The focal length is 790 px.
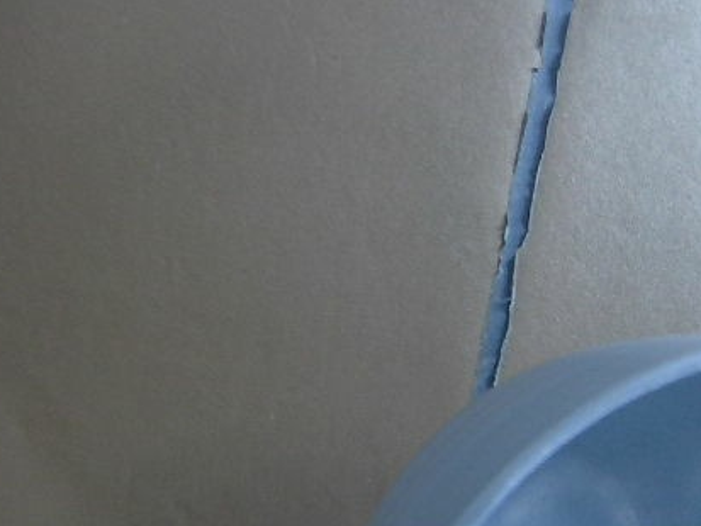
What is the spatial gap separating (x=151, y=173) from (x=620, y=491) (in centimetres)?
13.9

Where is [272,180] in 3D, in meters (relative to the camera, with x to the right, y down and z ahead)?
(-0.021, -0.022, 0.211)

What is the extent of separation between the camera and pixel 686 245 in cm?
27.4

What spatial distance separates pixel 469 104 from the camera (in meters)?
0.233

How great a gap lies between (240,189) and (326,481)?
0.287ft

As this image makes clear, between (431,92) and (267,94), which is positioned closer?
(267,94)

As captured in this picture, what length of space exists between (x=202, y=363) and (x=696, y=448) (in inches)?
4.76

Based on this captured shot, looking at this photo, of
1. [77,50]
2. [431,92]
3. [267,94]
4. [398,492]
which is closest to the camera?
[398,492]

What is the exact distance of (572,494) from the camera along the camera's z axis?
0.197 m

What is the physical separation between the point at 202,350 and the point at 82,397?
0.033m

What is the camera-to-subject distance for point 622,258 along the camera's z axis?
26.3 cm

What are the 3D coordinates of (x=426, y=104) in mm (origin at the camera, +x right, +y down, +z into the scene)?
(22, -45, 227)

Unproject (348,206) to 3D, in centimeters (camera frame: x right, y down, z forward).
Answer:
(-0.1, -1.6, 22.1)

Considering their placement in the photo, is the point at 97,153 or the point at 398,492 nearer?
the point at 398,492

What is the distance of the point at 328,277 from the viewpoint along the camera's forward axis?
0.724ft

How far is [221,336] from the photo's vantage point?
0.210 metres

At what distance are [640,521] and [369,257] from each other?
95mm

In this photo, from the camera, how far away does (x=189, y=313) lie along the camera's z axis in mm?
205

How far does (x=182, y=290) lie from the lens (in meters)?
0.204

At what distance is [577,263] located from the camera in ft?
0.839

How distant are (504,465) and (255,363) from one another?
86 millimetres

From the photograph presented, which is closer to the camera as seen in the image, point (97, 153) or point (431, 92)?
point (97, 153)

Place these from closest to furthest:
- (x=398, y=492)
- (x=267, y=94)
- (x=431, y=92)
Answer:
1. (x=398, y=492)
2. (x=267, y=94)
3. (x=431, y=92)
